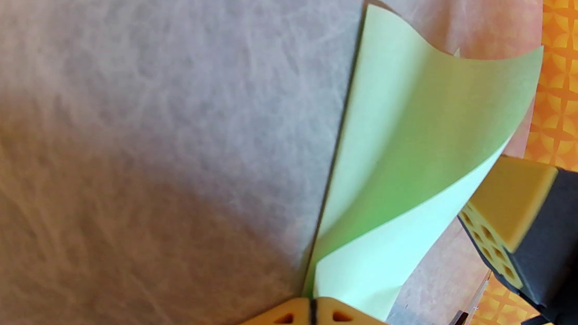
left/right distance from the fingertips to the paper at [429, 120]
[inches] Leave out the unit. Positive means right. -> 1.8
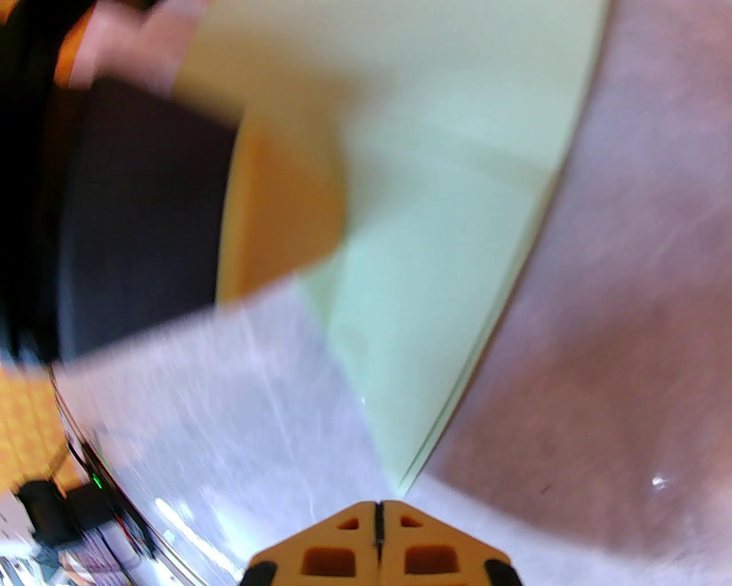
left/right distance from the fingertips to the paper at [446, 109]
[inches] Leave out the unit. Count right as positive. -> 0.7
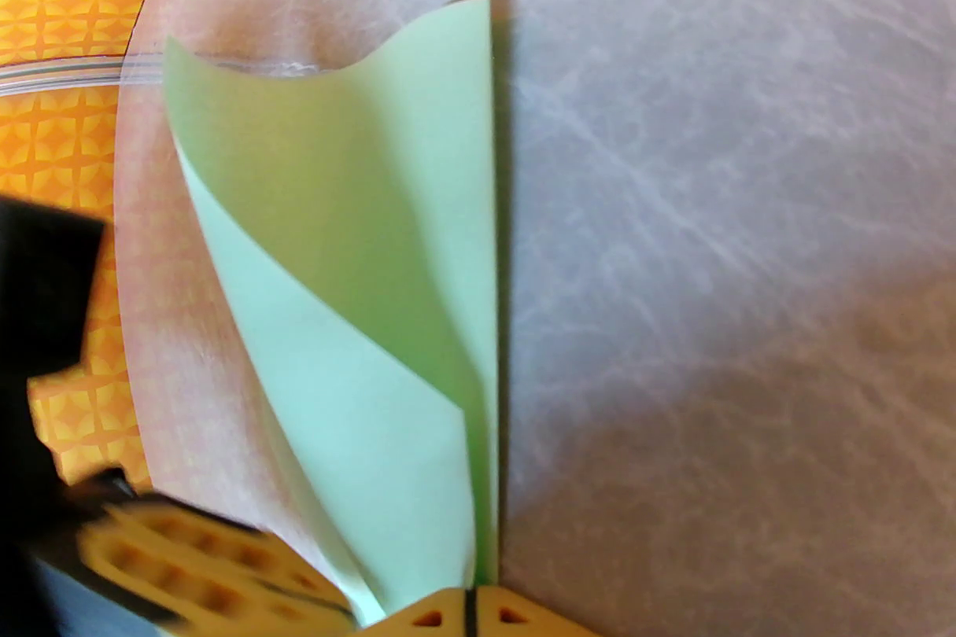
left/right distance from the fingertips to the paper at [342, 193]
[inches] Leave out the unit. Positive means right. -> -1.0
